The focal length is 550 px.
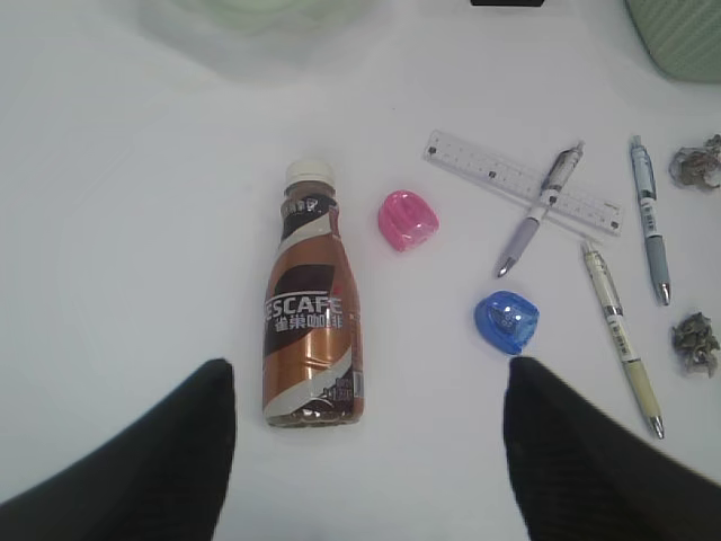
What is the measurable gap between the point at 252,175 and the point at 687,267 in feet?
1.15

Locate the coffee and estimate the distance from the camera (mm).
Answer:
[312, 327], 303 mm

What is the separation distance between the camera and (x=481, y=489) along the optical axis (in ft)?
1.15

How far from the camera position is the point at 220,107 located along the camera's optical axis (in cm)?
40.1

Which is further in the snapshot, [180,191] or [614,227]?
[614,227]

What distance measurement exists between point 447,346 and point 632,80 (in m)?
0.32

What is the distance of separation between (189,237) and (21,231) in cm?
9.7

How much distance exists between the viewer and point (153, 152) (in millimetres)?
378

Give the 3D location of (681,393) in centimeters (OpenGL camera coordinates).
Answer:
(23.3, -10.3, -40.7)

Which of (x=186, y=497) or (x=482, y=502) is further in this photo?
(x=482, y=502)

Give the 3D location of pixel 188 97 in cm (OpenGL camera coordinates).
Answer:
(-12.3, 11.1, -39.8)

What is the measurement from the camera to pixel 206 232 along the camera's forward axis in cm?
36.7

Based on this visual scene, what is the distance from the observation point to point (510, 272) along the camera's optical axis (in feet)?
1.34

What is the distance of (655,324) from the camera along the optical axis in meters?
0.42

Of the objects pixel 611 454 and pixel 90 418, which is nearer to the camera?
pixel 611 454

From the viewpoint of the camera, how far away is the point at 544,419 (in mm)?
97

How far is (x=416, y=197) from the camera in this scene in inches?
15.49

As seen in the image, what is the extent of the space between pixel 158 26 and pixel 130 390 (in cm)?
26.2
